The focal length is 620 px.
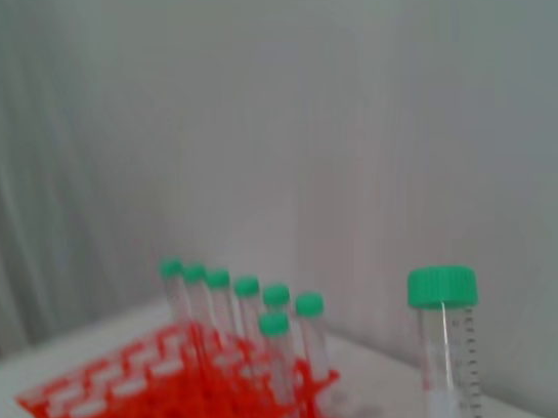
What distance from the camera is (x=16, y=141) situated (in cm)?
107.0

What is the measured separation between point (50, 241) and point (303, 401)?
2.515ft

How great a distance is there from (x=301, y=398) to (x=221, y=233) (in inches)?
12.78

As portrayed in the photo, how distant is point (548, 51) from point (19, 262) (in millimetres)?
1067

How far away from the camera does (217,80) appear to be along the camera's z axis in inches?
26.75

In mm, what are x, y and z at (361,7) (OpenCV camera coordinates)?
(69, -167, 520)

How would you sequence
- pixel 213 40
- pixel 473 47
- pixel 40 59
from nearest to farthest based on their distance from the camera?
pixel 473 47, pixel 213 40, pixel 40 59

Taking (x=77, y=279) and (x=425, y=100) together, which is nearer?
(x=425, y=100)

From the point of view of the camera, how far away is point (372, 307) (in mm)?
616

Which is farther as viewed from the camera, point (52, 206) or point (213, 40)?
point (52, 206)

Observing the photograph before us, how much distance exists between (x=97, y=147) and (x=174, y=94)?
0.212 meters

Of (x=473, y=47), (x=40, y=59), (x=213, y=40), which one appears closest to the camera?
(x=473, y=47)

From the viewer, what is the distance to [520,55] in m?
0.427

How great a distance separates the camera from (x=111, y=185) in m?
0.907

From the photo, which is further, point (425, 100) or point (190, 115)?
point (190, 115)

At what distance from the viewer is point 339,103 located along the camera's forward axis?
0.569 metres

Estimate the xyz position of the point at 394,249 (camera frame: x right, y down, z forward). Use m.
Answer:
(0.107, 0.037, 0.566)

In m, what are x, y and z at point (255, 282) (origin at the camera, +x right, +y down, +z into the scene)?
(-0.019, 0.060, 0.510)

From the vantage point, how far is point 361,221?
23.22 inches

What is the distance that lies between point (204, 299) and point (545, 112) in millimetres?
335

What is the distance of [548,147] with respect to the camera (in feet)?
1.409

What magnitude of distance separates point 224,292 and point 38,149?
0.600 metres

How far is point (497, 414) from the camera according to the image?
1.647ft
